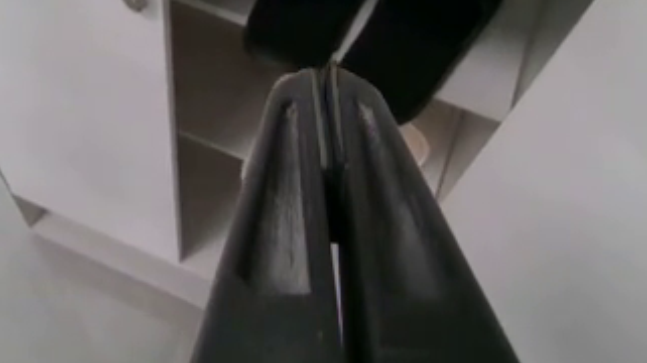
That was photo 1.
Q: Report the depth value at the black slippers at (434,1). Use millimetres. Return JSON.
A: {"estimate_mm": 558}
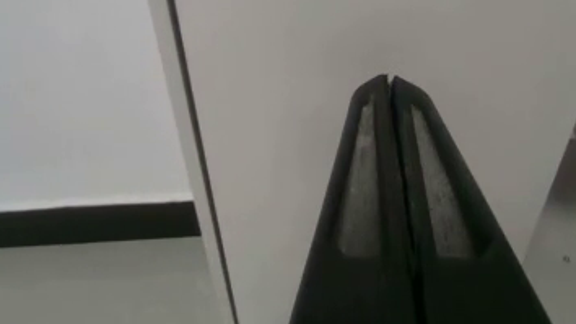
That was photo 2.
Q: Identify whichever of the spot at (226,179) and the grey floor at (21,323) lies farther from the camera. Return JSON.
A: {"estimate": "grey floor at (21,323)"}
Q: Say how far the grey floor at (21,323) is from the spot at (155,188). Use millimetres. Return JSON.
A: {"estimate_mm": 243}
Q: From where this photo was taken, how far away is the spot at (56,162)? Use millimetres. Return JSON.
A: {"estimate_mm": 746}
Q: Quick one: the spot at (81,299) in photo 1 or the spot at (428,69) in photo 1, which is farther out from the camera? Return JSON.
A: {"estimate": "spot at (81,299) in photo 1"}
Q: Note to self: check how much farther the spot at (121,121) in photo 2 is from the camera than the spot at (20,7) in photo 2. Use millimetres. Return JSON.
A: {"estimate_mm": 109}
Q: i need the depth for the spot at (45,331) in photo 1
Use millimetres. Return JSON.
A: {"estimate_mm": 1056}
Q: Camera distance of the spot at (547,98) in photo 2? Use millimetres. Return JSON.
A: {"estimate_mm": 322}
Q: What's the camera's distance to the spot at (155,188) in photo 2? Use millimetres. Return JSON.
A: {"estimate_mm": 782}
